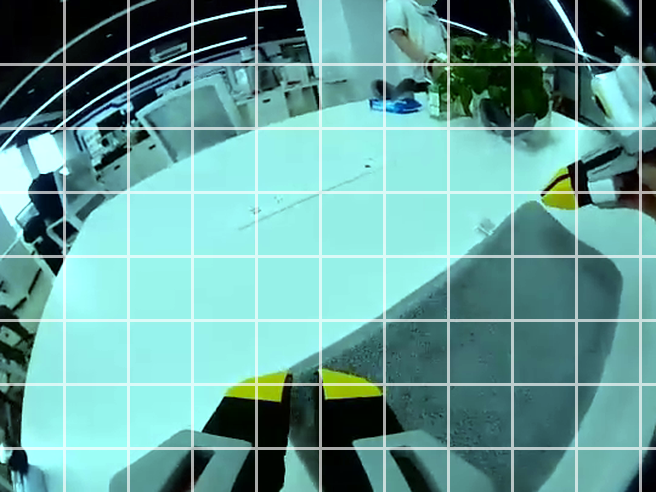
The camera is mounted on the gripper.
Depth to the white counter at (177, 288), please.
26.0 centimeters
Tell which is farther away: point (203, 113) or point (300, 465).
point (203, 113)
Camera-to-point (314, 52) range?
304.2 centimeters
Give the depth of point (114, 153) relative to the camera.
176.9 centimeters
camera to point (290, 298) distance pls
22.8 centimeters
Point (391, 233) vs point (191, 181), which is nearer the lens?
point (391, 233)
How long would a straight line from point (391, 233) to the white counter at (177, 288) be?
25.1 centimeters
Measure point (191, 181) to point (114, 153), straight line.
228.3 centimeters
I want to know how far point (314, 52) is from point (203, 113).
321.6 centimeters
